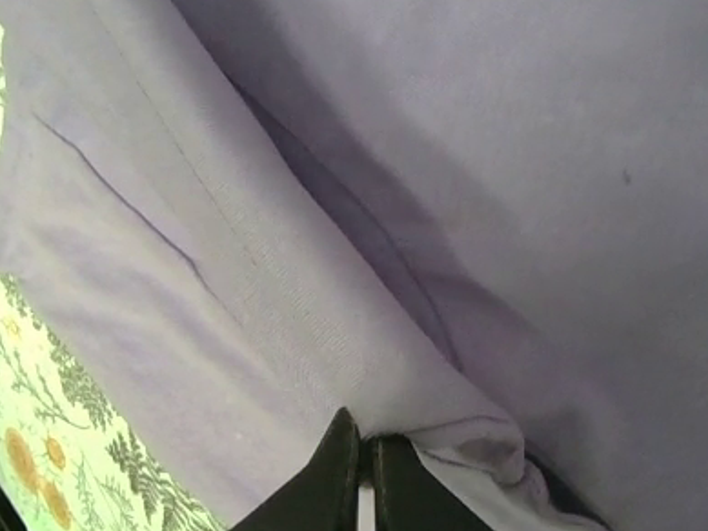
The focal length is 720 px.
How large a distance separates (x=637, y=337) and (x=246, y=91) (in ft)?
0.390

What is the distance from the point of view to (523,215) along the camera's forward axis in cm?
14.6

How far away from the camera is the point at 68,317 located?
28.1 centimetres

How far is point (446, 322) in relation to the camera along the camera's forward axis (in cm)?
16.5

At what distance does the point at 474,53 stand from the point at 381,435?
0.257 feet

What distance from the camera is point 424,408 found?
0.122 metres

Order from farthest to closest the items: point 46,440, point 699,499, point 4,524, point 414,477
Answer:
point 4,524 > point 46,440 > point 699,499 > point 414,477

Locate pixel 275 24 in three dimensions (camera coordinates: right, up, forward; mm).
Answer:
(-19, 60, 184)

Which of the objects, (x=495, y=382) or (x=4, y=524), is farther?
(x=4, y=524)

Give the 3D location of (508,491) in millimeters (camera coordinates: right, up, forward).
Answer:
(31, -45, 137)

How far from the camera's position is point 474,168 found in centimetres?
15.2

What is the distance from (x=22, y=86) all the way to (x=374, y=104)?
0.538ft

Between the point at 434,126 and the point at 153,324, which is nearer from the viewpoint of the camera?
the point at 434,126

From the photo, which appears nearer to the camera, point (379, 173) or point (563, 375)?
point (563, 375)

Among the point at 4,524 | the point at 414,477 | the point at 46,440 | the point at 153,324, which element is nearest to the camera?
the point at 414,477

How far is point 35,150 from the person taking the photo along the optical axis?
0.274 metres

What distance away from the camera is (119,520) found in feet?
1.083

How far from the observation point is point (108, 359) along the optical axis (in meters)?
0.269

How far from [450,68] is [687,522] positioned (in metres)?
0.103

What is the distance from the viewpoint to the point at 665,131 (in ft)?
0.403

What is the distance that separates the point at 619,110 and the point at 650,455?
67 millimetres

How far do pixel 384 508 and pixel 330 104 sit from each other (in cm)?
11.2

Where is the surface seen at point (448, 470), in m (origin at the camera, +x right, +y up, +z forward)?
(0.018, -0.039, 0.132)
